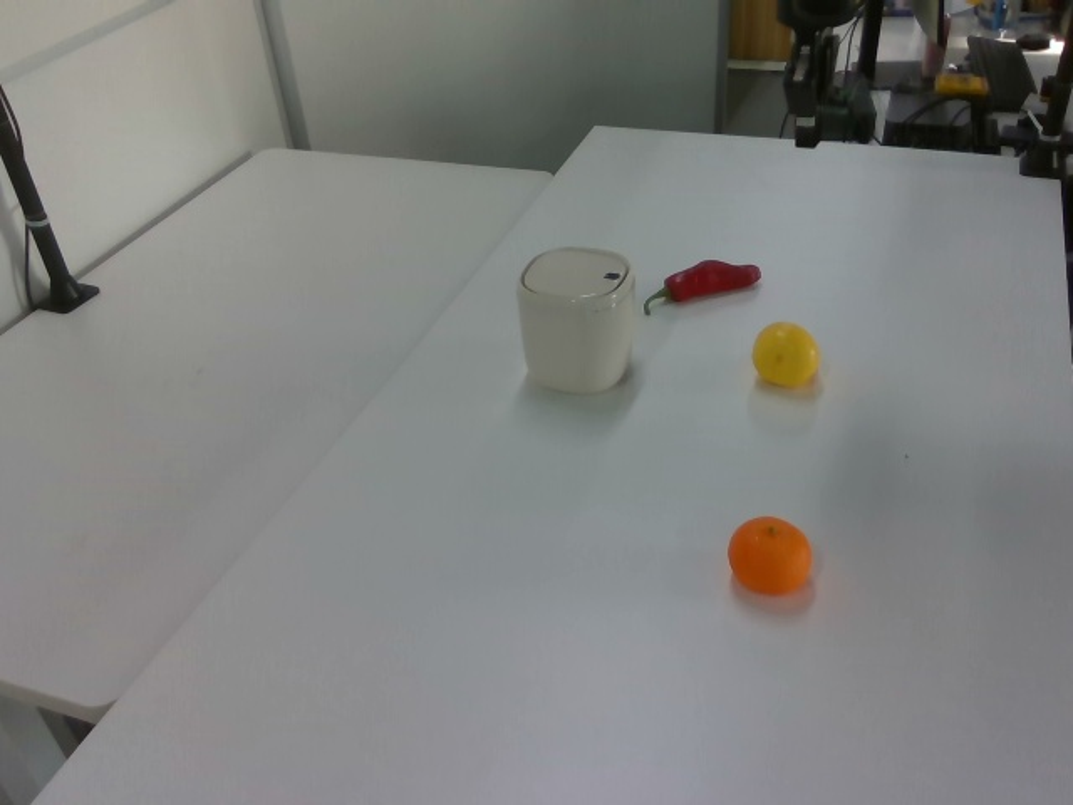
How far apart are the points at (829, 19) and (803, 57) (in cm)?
4.0
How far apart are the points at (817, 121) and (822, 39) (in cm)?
8.4
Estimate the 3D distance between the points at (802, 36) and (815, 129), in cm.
10.8
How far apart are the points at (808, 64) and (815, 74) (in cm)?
1.3
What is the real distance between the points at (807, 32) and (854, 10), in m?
0.05
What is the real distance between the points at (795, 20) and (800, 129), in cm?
11.7
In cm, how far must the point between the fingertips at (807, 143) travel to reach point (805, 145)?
0.9
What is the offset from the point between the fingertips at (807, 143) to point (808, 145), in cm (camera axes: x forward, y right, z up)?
-0.9, -0.1, -0.4
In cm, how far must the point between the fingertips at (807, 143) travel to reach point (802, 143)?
1.6
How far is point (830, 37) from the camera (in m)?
0.99
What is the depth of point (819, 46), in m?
0.97
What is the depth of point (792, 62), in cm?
99.5
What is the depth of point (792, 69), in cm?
99.9
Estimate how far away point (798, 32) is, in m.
0.96
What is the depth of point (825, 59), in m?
0.98
